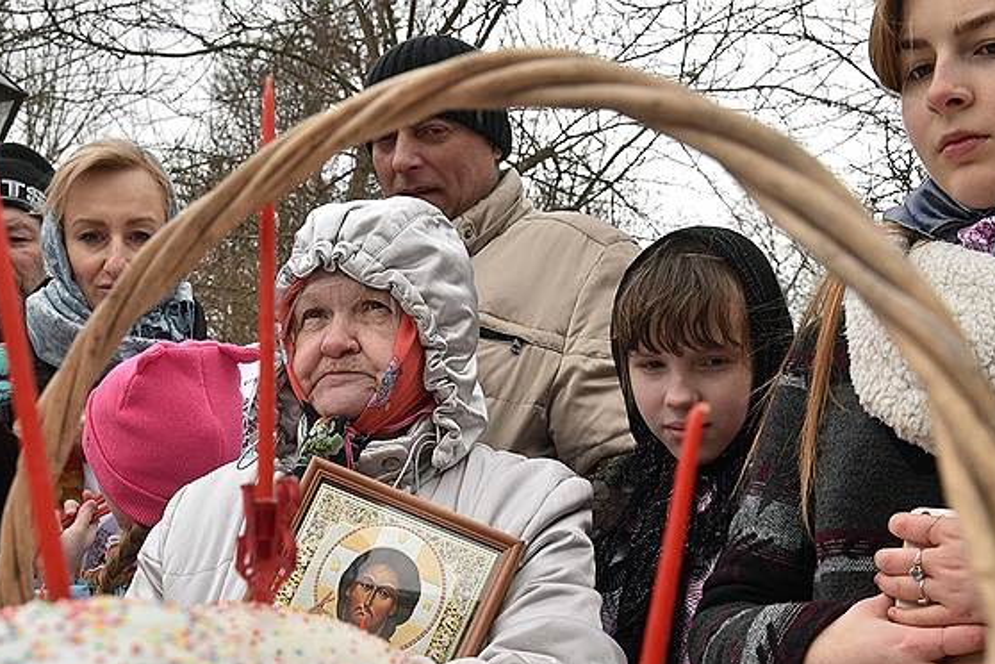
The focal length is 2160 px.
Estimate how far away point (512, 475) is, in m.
2.10
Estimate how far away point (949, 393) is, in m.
1.16
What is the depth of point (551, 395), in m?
2.40
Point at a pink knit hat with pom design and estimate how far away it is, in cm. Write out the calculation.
Position in the image: (164, 423)
Edge pixels: (104, 493), (230, 345)
Apparent span = sqrt((230 - 104)^2 + (493 - 345)^2) = 194 px
Actual span ≈ 21.7 cm
Distance from the camera = focal length * actual span / apparent span = 2160 * 21.7 / 194 = 241.6 cm
